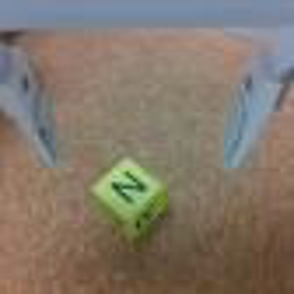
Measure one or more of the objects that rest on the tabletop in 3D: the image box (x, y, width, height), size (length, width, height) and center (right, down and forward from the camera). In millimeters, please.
1. yellow letter cube: [94, 158, 70, 80], [35, 35, 35], [-12, 38, 255] mm

